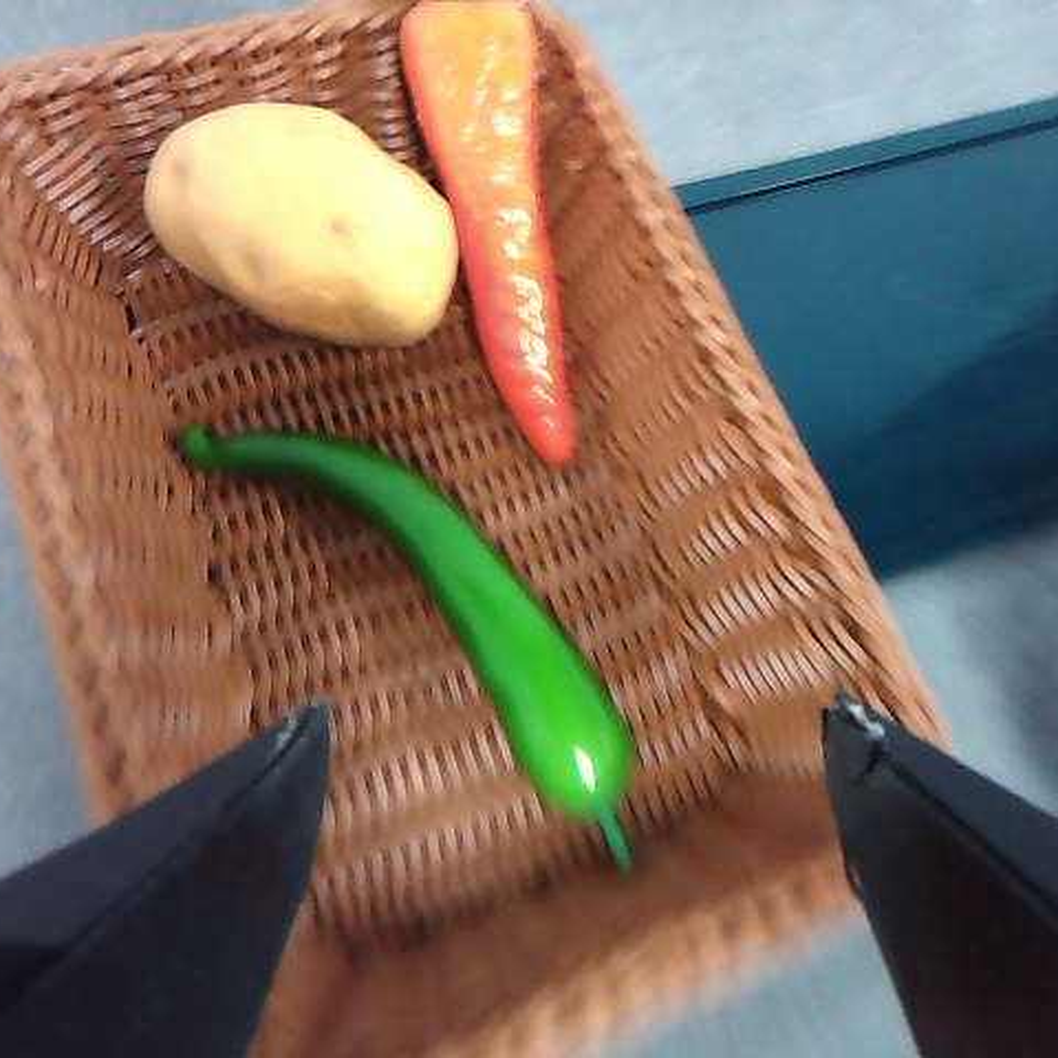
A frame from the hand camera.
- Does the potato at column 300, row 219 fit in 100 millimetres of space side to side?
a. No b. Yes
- b
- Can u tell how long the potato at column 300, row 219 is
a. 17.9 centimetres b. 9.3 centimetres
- b
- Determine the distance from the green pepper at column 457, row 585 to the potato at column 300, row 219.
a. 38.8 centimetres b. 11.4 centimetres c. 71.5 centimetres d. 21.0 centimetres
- b
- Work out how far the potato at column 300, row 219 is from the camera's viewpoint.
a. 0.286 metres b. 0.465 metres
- a
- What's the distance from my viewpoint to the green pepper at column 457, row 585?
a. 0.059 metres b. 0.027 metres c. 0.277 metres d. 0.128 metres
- c
